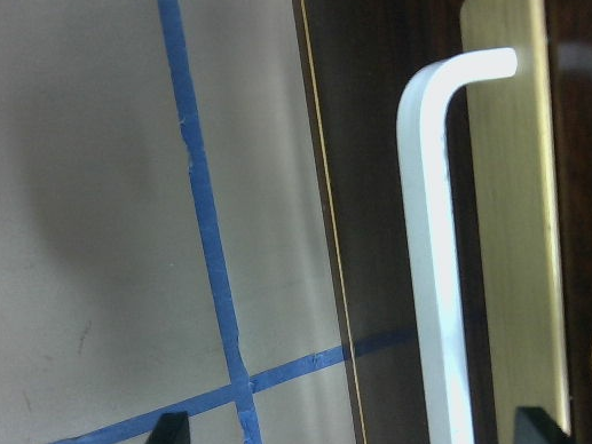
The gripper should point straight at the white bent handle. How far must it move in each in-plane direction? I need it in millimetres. 19 millimetres to the right, then 96 millimetres up.
